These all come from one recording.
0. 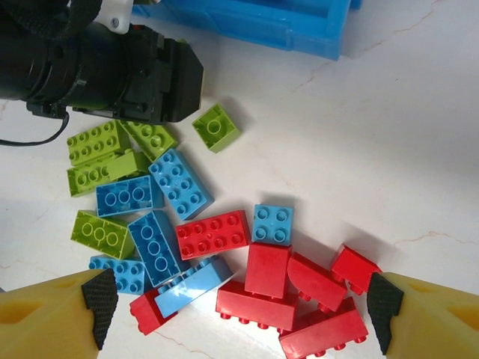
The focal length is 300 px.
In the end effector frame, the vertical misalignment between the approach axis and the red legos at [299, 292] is 108 millimetres down.
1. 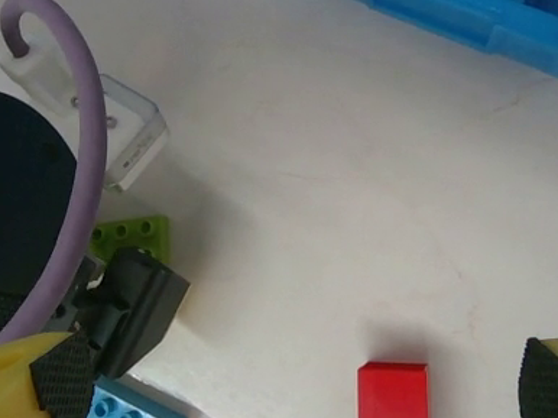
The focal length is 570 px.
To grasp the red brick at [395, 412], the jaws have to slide right.
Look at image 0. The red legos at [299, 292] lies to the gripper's right.
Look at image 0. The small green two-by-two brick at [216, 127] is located 201 millimetres from the end effector's fingertips.
